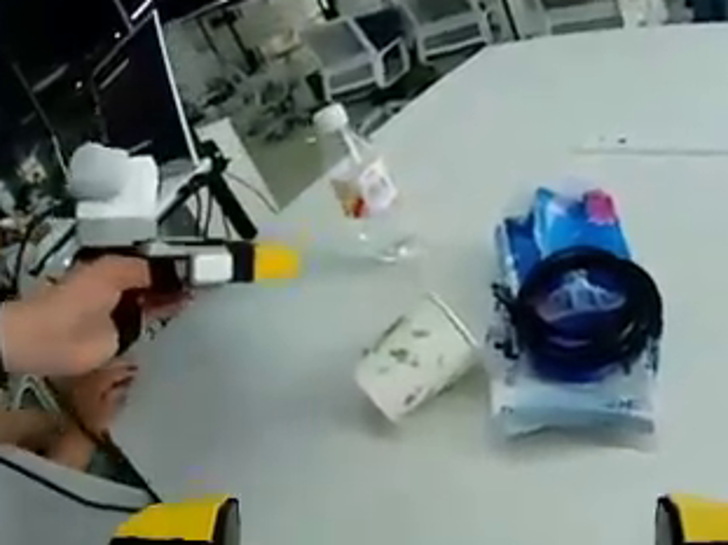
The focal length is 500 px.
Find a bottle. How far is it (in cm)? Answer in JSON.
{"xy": [354, 167], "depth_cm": 46.3}
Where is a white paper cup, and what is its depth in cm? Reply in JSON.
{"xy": [427, 349], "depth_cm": 33.1}
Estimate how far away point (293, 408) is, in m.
0.409
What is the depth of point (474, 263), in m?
0.477
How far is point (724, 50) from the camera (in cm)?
69.5
